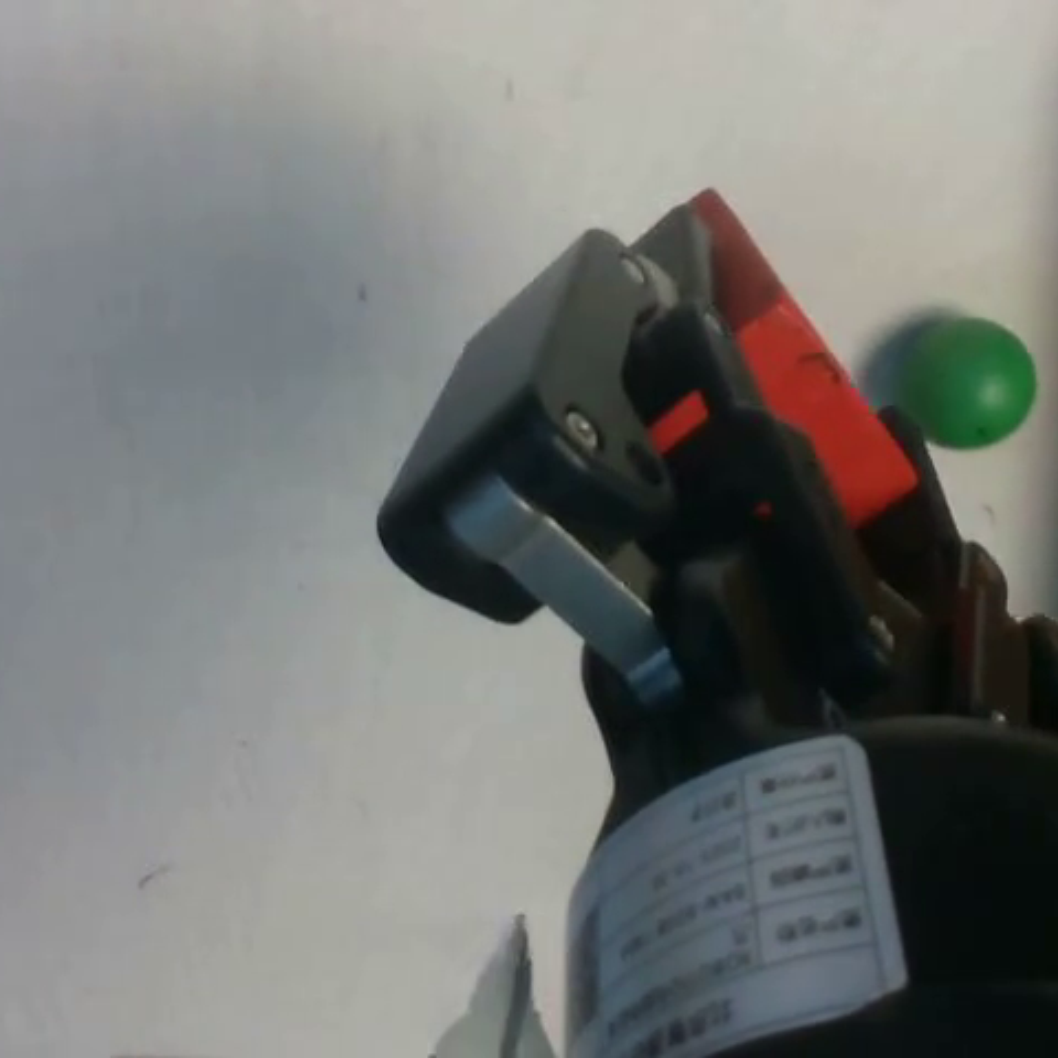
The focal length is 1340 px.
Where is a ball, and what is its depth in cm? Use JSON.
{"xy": [968, 382], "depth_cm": 42.6}
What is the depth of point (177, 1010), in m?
0.550
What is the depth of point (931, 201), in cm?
41.3
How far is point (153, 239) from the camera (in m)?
0.355
